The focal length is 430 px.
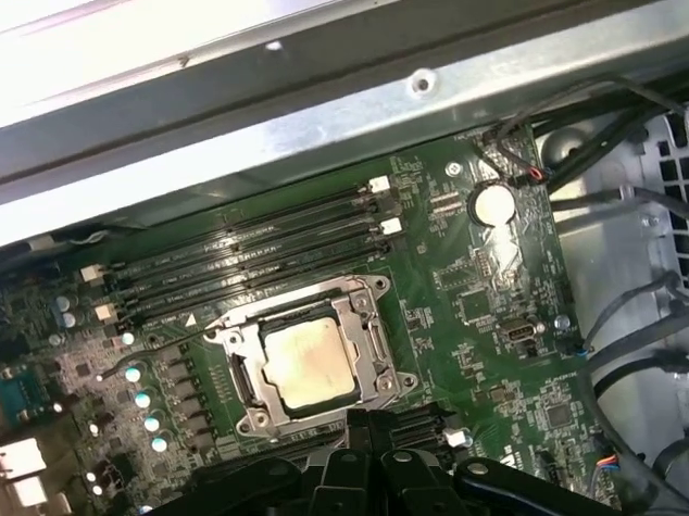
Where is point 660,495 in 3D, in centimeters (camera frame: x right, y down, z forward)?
(17.7, 13.3, 23.8)

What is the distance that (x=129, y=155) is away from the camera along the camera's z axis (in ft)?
0.244

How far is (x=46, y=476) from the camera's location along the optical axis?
21.7cm

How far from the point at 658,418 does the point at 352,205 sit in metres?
0.223

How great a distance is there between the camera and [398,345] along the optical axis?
23.4 cm

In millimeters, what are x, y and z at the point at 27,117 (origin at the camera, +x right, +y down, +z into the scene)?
(-54, -24, 72)

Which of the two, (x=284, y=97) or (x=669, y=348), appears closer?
(x=284, y=97)

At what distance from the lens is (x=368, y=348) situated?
0.227 m

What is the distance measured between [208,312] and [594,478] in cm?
23.9

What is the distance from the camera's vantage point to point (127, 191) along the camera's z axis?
0.075m

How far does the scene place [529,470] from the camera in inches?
9.57

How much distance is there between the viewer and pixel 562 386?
0.238m

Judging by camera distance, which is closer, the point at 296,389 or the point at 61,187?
the point at 61,187

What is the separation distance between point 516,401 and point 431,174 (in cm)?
13.4

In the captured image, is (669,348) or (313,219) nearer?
(313,219)

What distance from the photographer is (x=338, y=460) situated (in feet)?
0.353

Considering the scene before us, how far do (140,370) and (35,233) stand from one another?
0.178 m

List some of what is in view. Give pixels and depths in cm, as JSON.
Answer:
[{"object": "green motherboard", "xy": [485, 290], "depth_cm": 23.1}, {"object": "socket", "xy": [311, 367], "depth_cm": 22.7}]
